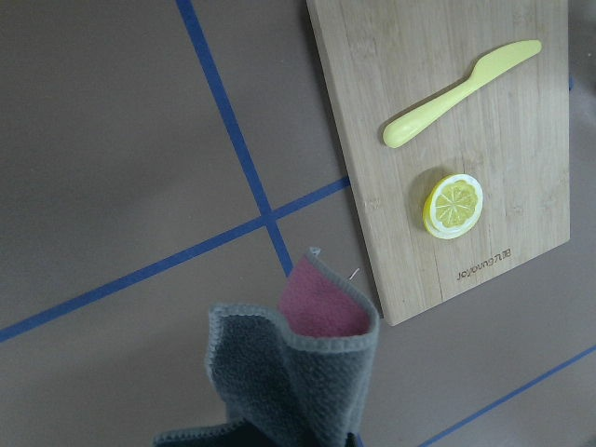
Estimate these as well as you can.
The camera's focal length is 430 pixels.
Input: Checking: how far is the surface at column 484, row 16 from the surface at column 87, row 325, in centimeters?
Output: 42.5 cm.
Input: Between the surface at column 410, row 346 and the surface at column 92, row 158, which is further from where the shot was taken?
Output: The surface at column 410, row 346.
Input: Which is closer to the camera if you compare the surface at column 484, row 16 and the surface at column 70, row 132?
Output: The surface at column 70, row 132.
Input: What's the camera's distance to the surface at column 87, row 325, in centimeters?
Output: 36.4 cm.
